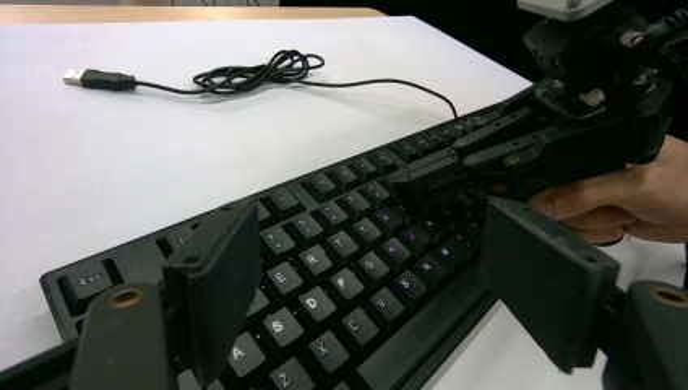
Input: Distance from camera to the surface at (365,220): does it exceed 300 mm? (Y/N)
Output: N
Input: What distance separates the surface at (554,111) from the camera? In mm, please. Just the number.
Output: 184
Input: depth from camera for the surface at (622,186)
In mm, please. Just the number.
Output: 181
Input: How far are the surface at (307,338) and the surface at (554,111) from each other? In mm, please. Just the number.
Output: 168
